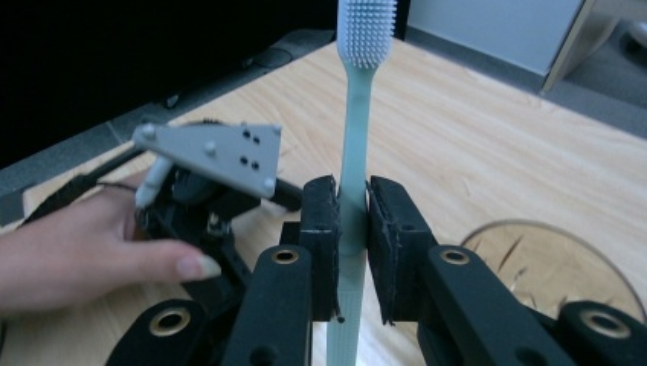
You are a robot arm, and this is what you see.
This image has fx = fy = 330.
How much extra depth does the spot at (443, 28) have over the pale blue-green toothbrush at (356, 176)? 1503 mm.
how far is it the pale blue-green toothbrush at (356, 176) to the spot at (170, 215) About 139 mm.
Depth-wise, which is further back, the spot at (605, 26) or the spot at (469, 192)? The spot at (605, 26) is further away.
Who's farther from the camera here, the spot at (104, 200) or the spot at (223, 150)? That would be the spot at (104, 200).
is the camera less than 120 mm away from the spot at (170, 215) No
